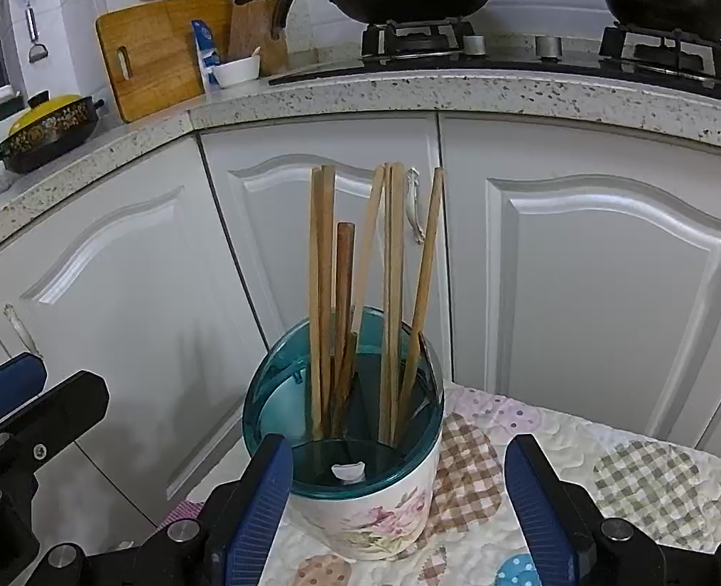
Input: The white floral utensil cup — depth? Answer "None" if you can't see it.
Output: 8.3 inches
